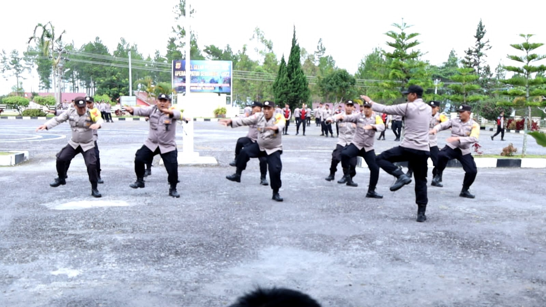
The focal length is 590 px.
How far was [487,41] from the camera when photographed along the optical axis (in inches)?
3098

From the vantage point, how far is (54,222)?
707 centimetres

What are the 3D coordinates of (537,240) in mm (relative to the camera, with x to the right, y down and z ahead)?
(2940, 967, 6574)

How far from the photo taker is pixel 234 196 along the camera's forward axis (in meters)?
9.27

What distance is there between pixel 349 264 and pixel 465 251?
138 centimetres

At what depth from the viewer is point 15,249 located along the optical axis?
5781 millimetres

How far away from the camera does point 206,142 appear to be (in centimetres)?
2098

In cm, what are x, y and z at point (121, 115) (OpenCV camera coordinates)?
(-1340, -335, 5231)

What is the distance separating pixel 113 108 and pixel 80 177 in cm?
5347

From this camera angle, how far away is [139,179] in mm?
9523

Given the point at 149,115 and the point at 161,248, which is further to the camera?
the point at 149,115

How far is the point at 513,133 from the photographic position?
1492 inches

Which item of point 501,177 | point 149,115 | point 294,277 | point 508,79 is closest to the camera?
point 294,277

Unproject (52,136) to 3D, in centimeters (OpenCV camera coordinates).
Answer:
(-867, -67, 2322)

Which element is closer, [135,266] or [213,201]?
[135,266]

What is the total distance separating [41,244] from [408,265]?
364cm

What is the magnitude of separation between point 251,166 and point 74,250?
807cm

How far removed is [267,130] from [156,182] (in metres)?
2.61

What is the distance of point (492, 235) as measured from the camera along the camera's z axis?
22.2ft

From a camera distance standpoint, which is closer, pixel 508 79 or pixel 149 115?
pixel 149 115

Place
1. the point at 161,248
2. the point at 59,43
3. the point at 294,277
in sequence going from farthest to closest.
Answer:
the point at 59,43, the point at 161,248, the point at 294,277

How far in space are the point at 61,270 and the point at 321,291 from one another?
222cm

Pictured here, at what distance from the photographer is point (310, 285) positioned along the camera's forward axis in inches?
186
